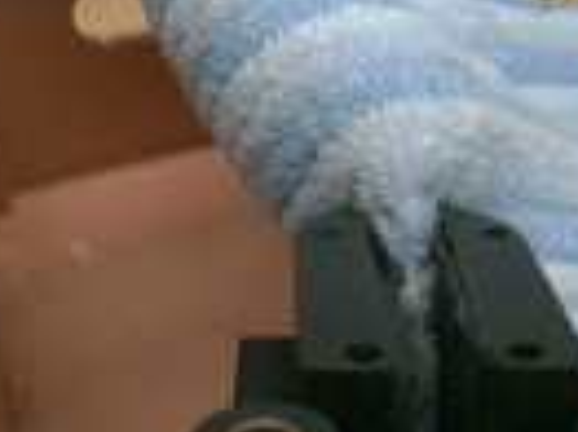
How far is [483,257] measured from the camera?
9.4 centimetres

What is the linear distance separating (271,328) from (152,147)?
3.39 inches

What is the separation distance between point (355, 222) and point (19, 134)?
23.4 cm

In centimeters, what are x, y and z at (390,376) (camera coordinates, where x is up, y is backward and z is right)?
(-1.3, -7.7, 0.8)

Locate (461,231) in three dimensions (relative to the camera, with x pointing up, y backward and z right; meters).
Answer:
(-0.002, -0.099, 0.018)

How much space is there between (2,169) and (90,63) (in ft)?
0.147

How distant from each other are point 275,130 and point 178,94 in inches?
8.97

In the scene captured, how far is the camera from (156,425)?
274 millimetres

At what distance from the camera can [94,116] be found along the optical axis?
326 millimetres

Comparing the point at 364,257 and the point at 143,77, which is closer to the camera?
the point at 364,257

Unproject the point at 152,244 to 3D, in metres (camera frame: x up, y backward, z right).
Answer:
(-0.010, -0.320, -0.045)

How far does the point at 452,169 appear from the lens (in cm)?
11.3

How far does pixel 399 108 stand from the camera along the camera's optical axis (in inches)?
4.38

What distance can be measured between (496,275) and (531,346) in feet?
0.041

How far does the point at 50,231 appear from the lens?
1.050 ft

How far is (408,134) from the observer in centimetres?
10.9

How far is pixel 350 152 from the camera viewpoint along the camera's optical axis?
0.356 ft

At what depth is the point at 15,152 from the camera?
1.045 ft

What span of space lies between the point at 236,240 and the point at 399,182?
8.64 inches
